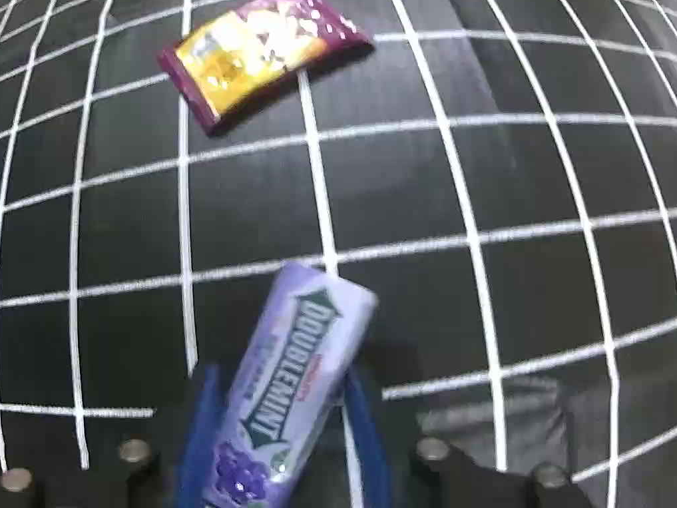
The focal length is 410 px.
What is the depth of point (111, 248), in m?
0.137
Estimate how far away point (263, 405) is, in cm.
10.6
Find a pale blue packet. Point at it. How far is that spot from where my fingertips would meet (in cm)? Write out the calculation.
Where the fingertips would meet: at (284, 380), depth ≈ 12.9 cm
Pale blue packet: at (307, 337), depth ≈ 10.5 cm
Forward = object depth - fingertip depth = 10.5 - 12.9 = -2.4 cm
Right of the fingertips ≈ 0.6 cm
Down from the fingertips ≈ -1.9 cm
Straight-line distance = √(forward² + right² + down²) = √((-2.4)² + 0.6² + (-1.9)²) = 3.1 cm
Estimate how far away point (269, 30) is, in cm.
13.6
